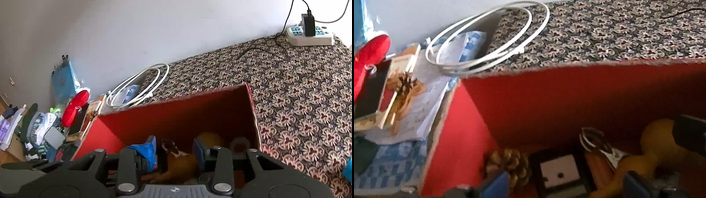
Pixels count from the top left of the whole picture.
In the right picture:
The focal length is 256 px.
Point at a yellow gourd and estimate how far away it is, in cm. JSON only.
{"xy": [657, 147], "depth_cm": 25.1}
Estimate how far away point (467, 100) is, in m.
0.246
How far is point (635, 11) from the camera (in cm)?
49.9
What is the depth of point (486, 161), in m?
0.280
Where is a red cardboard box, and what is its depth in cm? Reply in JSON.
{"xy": [593, 97], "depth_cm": 25.6}
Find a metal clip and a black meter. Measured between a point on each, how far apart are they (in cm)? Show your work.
Metal clip: pixel (599, 142), depth ≈ 28.4 cm
Black meter: pixel (564, 185), depth ≈ 26.2 cm
Offset across the image ≈ 5.8 cm
Depth offset = 28.4 - 26.2 = 2.2 cm
Straight-line distance = sqrt(offset across the image^2 + depth offset^2) = sqrt(5.8^2 + 2.2^2) = 6.2 cm
